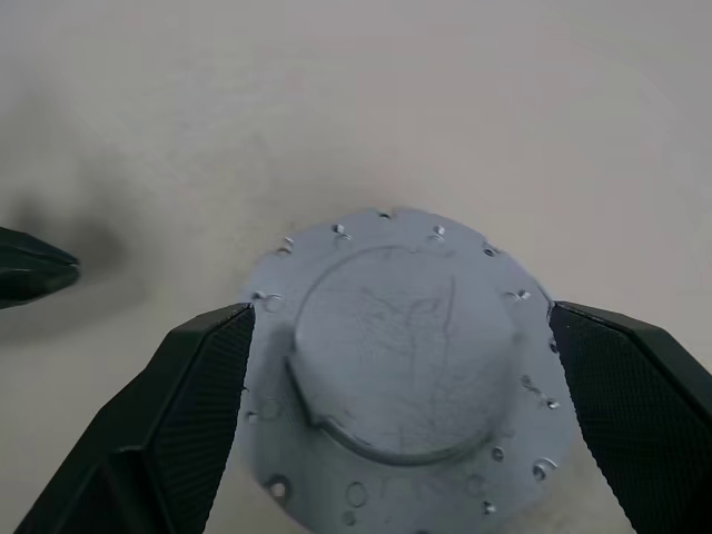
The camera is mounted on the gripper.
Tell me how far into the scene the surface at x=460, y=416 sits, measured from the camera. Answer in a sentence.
It's roughly 98 mm from the lens.
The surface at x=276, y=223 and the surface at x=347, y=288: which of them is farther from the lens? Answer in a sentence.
I think the surface at x=276, y=223.
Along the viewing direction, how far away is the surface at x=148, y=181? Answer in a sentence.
I'd estimate 222 mm.
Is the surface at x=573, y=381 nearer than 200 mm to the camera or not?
Yes
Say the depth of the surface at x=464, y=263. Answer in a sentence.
The surface at x=464, y=263 sits about 111 mm away.
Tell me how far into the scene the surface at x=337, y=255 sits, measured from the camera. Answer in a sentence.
I'd estimate 115 mm.
